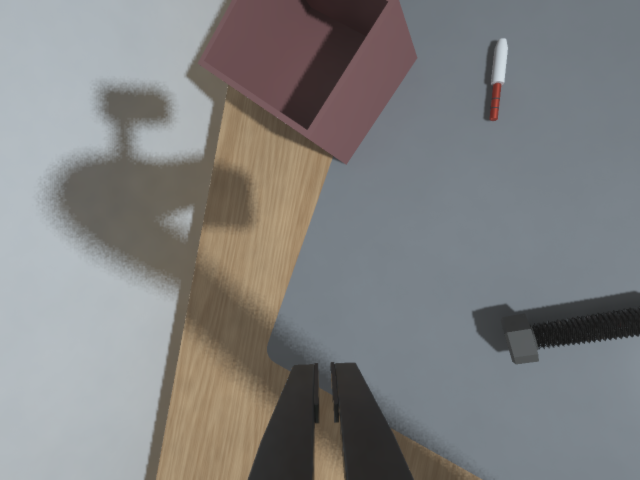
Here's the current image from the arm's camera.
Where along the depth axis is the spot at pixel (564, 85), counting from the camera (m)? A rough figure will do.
0.30 m.
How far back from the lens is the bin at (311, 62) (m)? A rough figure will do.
0.38 m.
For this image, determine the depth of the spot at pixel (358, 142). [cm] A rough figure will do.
36 cm.
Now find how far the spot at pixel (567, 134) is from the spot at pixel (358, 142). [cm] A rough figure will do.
17 cm.
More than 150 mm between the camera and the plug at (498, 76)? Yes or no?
Yes.
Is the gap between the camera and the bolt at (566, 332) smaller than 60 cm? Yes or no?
Yes.
